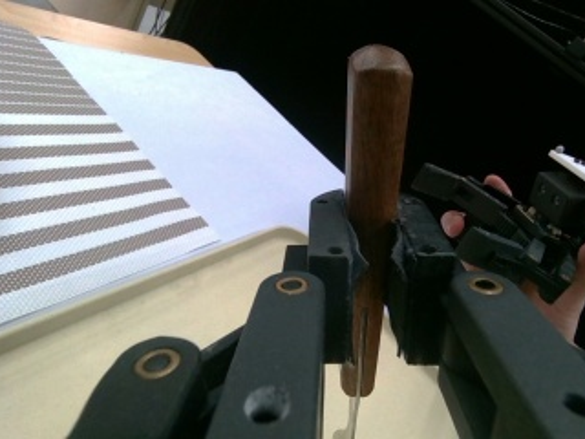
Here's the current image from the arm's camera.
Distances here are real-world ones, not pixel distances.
**What is the Euclidean distance between the point at (170, 310) and the point at (136, 328)?**
2.4 cm

**Work out how far the point at (136, 328) is from the camera's viewpoint.**
21.8 cm

**If I'm looking through this camera, how far away is the point at (372, 280)?**
9.6 cm

